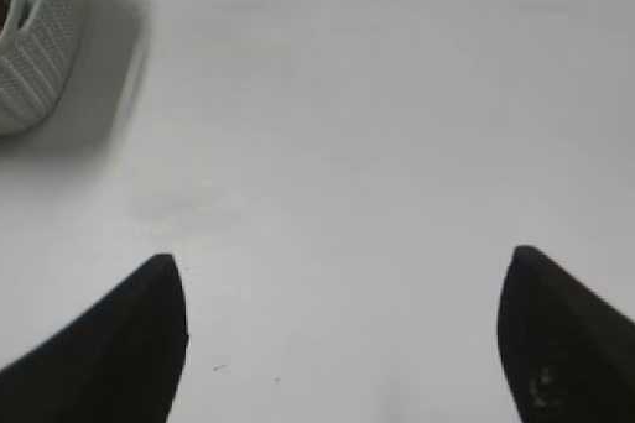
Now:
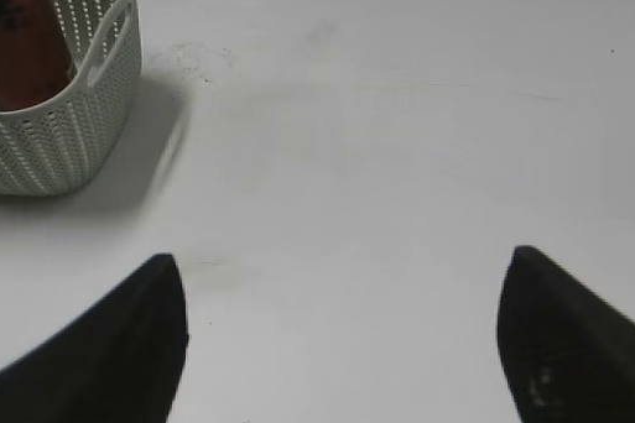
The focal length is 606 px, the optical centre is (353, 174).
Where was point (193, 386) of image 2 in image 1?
hidden
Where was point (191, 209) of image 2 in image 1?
[160, 146]
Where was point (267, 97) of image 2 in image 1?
[241, 5]
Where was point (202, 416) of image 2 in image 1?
hidden
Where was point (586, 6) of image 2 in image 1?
out of view
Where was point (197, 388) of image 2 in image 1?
hidden
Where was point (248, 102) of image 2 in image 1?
[218, 11]
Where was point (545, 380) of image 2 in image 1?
on the gripper
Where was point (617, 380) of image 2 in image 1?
on the gripper
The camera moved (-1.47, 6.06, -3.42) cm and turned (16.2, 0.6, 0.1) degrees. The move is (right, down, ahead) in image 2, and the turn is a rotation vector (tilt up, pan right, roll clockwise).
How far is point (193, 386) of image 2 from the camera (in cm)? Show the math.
Match in image 1: hidden, so can't triangulate
Estimated depth ≈ 30.5 cm
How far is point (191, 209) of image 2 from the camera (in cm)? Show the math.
Match in image 1: (160, 146)
Lens distortion: small
Corrected for the turn = (160, 146) rotated by (-16.2, -0.6, -0.1) degrees = (148, 321)
Shift in y = 321 - 209 = 112 px
Pixels from centre = 321 - 174 = 147 px
Depth = (focal length × move down - pixels from centre × move ahead) / shift = (606 × 6.06 - 147 × (-3.42)) / 112 = (3672.36 - (-502.74)) / 112 = 4175.1 / 112 = 37.3 cm
